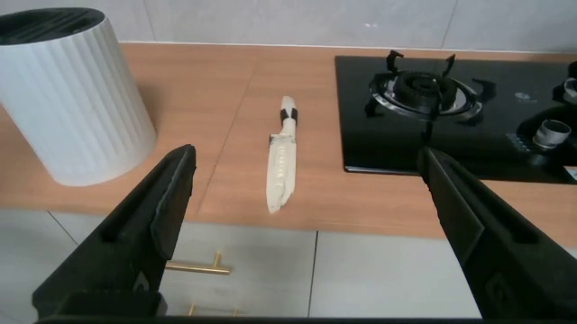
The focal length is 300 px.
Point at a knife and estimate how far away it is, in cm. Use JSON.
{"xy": [282, 155], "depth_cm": 42.7}
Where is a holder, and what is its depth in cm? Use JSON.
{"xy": [72, 91], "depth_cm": 32.5}
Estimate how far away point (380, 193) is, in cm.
39.1
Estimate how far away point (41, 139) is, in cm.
33.1
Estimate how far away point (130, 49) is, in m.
0.777
